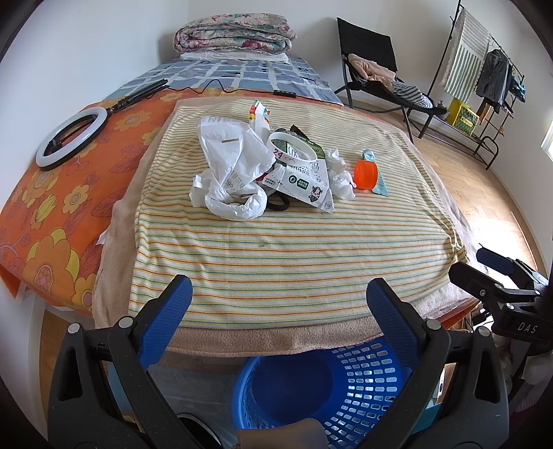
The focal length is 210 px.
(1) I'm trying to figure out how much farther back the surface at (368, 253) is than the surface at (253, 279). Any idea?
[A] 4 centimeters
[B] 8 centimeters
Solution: [A] 4 centimeters
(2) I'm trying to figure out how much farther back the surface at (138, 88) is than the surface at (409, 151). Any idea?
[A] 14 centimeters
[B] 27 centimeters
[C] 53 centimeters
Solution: [A] 14 centimeters
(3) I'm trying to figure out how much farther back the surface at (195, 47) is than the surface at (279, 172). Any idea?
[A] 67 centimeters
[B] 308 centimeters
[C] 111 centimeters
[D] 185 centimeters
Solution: [A] 67 centimeters
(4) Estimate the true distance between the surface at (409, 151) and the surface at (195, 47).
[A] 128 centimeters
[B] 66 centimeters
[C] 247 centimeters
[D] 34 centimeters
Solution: [A] 128 centimeters
